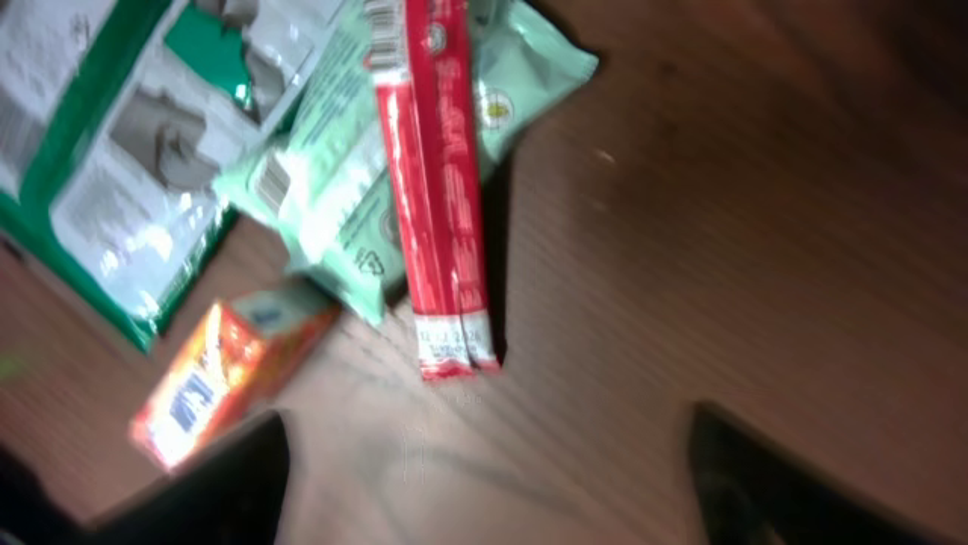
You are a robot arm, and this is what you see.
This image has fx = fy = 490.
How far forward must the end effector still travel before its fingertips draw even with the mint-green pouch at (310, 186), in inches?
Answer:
Approximately 3.7 in.
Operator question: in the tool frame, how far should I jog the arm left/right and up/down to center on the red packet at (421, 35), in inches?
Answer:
Left by 0.7 in, up by 2.9 in.
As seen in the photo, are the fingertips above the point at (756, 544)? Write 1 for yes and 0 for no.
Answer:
1.
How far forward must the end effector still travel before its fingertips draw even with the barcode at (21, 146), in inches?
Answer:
Approximately 5.5 in.
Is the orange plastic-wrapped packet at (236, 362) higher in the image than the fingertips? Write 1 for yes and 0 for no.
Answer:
1.
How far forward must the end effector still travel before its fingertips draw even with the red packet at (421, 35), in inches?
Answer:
Approximately 3.5 in.
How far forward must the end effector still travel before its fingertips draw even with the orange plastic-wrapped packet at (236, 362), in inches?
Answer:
Approximately 2.6 in.
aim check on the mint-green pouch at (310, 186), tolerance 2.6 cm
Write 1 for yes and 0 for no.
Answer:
0
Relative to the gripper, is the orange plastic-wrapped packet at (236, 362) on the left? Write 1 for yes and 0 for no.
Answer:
1
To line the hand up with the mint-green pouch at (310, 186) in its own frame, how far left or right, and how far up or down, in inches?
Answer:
Left by 2.3 in, up by 1.1 in.
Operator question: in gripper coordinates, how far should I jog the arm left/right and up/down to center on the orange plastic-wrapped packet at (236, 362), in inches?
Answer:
Left by 3.3 in, down by 1.1 in.
